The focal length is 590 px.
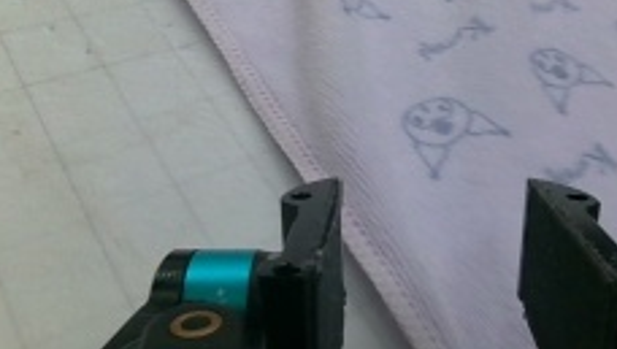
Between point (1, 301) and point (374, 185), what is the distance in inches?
3.21

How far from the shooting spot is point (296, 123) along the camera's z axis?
162mm

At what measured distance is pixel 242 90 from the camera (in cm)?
16.8

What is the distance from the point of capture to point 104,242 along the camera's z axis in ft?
0.433

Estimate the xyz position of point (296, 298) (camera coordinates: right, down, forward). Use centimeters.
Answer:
(-0.1, 1.5, 7.1)

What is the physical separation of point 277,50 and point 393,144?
50 mm

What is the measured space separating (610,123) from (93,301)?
0.152m

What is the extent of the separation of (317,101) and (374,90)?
0.017 meters

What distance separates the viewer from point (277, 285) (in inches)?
2.80

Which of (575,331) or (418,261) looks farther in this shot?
(418,261)

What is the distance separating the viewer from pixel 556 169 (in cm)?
15.9

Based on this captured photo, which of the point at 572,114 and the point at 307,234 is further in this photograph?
the point at 572,114

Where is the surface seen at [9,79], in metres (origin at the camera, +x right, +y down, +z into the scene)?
(-0.076, -0.024, 0.162)

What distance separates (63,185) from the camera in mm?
141

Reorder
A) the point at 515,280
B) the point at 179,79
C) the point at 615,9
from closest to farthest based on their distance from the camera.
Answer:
the point at 515,280 → the point at 179,79 → the point at 615,9

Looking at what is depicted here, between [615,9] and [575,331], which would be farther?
[615,9]

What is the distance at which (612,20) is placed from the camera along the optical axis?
0.213 m

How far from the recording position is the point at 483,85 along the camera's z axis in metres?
0.178

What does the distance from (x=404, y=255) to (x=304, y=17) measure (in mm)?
90

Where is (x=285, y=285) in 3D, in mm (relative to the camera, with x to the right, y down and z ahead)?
(-3, 13, 71)

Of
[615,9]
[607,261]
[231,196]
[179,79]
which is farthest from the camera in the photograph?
[615,9]

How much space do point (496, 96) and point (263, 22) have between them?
76 millimetres

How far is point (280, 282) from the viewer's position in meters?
0.071
